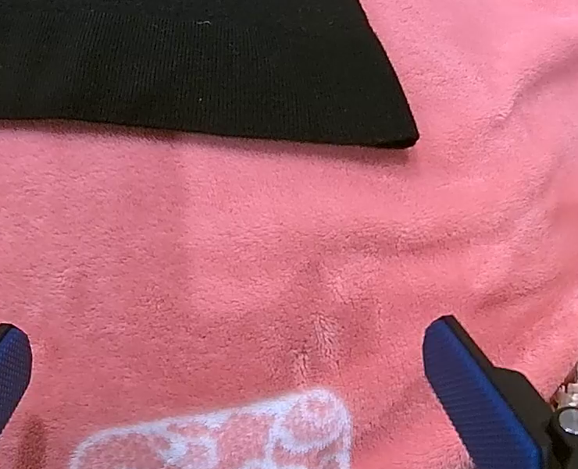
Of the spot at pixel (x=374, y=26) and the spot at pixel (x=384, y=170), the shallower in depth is the spot at pixel (x=384, y=170).
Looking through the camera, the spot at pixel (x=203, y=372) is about 16.3 centimeters away.
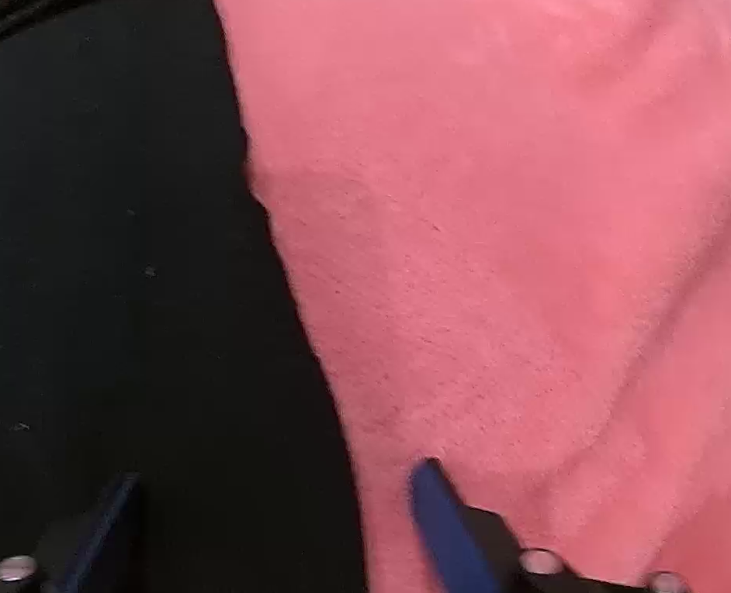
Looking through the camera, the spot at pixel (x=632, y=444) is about 13.0 centimeters away.
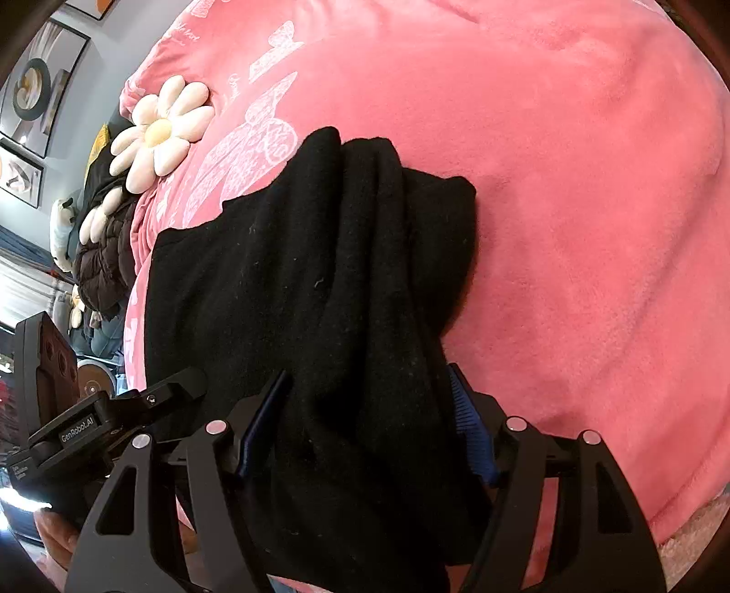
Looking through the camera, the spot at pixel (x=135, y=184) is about 69.8 centimeters away.
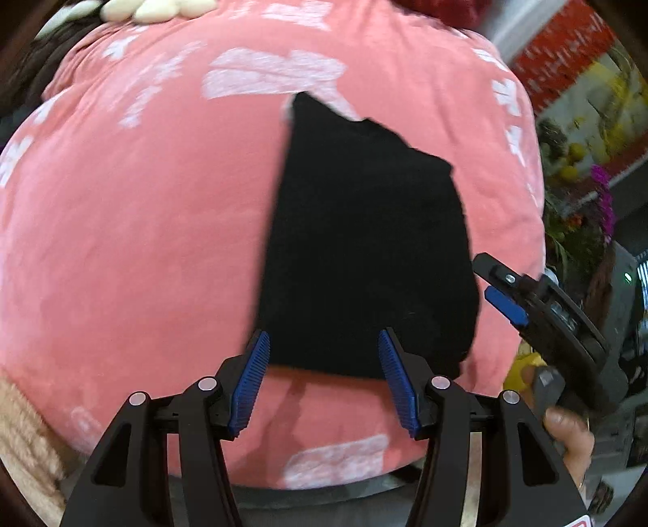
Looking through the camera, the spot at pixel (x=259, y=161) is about 21.6 centimeters away.
